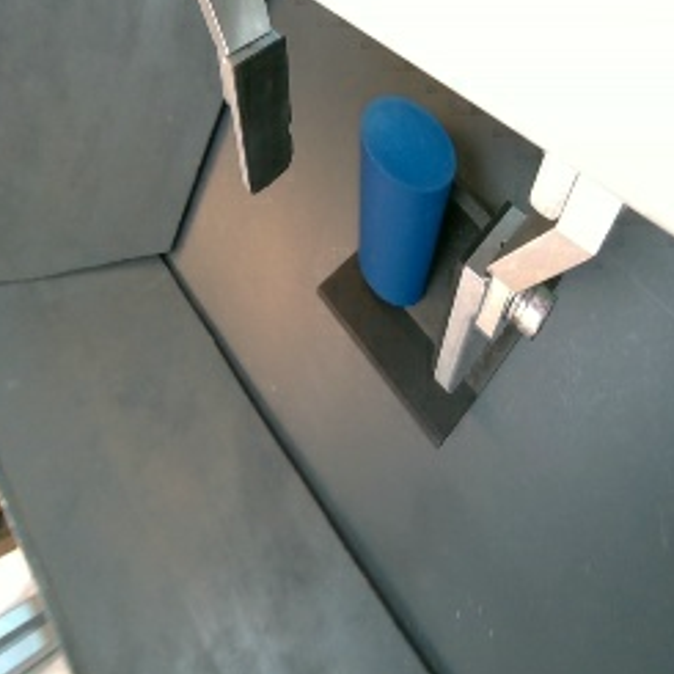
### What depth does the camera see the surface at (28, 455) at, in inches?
14.8

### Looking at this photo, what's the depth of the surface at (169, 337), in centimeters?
41.8

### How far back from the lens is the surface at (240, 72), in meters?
0.137

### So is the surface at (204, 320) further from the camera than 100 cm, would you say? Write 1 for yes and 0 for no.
0

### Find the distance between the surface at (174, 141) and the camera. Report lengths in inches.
15.4

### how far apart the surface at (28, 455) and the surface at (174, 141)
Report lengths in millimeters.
250

